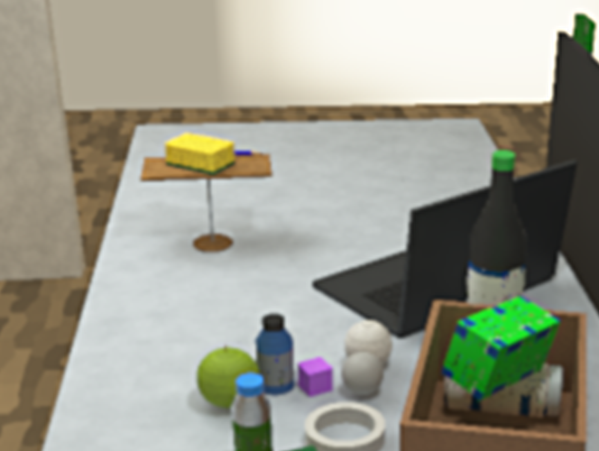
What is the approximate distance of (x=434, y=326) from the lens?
4.438 feet

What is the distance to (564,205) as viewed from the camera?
1666mm

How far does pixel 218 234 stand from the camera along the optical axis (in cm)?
192.1

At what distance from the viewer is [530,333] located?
4.135 ft

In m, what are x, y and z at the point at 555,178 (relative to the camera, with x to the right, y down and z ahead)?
(0.386, -0.072, 1.622)

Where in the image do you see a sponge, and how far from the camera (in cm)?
[200,153], 179.4 cm

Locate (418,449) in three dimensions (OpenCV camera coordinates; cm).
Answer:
(12.8, 24.3, 115.8)

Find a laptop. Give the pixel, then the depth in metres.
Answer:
(447, 252), 1.545 metres

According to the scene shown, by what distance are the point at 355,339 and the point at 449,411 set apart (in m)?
0.167

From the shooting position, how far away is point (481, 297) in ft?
4.751

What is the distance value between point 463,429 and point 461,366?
0.443ft

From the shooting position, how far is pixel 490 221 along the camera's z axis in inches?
55.74

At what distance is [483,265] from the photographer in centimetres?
143.0

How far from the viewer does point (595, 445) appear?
1304 millimetres
